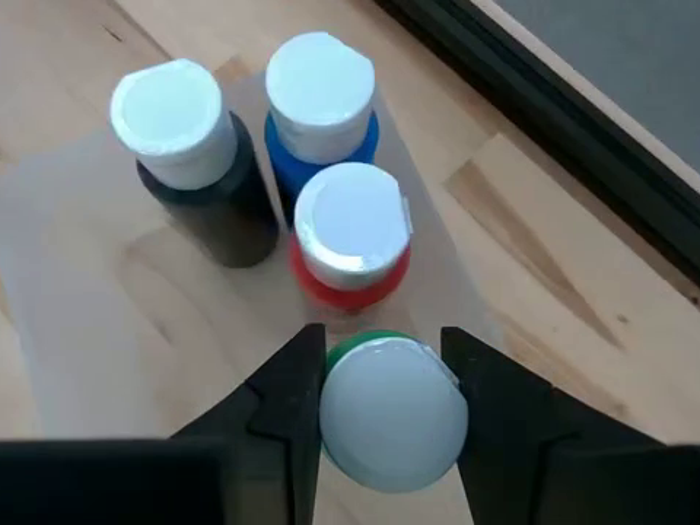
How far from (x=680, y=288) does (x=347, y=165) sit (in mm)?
190

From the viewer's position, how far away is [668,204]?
0.201m

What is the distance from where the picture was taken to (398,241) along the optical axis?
0.324 feet

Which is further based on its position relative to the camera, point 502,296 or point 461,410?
point 502,296

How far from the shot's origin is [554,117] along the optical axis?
0.210m

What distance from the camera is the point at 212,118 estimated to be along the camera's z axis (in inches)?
4.37

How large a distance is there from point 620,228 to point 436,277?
0.090 metres

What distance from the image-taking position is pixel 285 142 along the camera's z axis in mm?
125

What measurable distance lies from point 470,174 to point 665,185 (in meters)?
0.081

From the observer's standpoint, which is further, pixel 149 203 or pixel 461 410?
pixel 149 203

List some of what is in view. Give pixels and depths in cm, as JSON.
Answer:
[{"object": "container", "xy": [50, 232], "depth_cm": 20.7}, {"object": "red bottle", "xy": [349, 244], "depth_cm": 9.7}]

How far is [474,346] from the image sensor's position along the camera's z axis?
9.4cm

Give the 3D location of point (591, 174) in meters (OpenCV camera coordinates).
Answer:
(0.110, -0.040, 0.217)

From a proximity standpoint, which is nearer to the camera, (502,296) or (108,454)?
(108,454)

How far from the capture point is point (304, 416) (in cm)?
6.9

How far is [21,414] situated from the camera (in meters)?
0.188

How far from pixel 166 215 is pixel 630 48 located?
1519 mm

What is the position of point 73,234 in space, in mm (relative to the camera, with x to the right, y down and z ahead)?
(-123, -13, 207)
